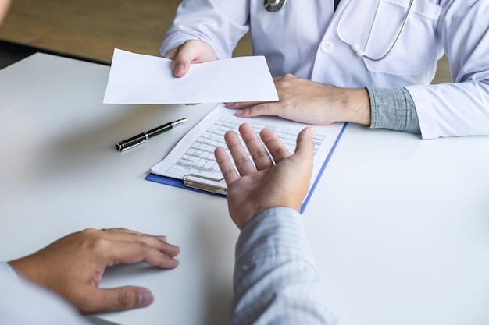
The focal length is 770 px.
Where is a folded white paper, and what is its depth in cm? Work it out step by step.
Position in the image: (191, 86)
Edge pixels: (108, 79), (273, 81)
Apparent size = sqrt((273 - 108)**2 + (81 - 79)**2) = 165 px
True size ~ 23.4 cm
Depth = focal length * true size / apparent size = 770 * 23.4 / 165 = 109.2 cm
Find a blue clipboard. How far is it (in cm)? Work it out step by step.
Position in the image: (304, 203)
Edge pixels: (144, 178), (324, 167)
Apparent size = sqrt((324 - 144)**2 + (178 - 167)**2) = 180 px
True size ~ 24.5 cm
Depth = focal length * true size / apparent size = 770 * 24.5 / 180 = 104.8 cm
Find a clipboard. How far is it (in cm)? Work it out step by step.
Position in the image: (215, 134)
Edge pixels: (151, 168), (342, 132)
Apparent size = sqrt((342 - 151)**2 + (168 - 132)**2) = 194 px
True size ~ 27.8 cm
Depth = focal length * true size / apparent size = 770 * 27.8 / 194 = 110.3 cm
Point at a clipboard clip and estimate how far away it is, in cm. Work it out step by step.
Position in the image: (205, 184)
Edge pixels: (183, 178), (226, 188)
Apparent size = sqrt((226 - 183)**2 + (188 - 178)**2) = 44 px
True size ~ 5.9 cm
Depth = focal length * true size / apparent size = 770 * 5.9 / 44 = 103.2 cm
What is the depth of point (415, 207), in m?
1.008
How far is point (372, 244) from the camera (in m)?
0.949
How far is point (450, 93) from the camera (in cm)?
117.3
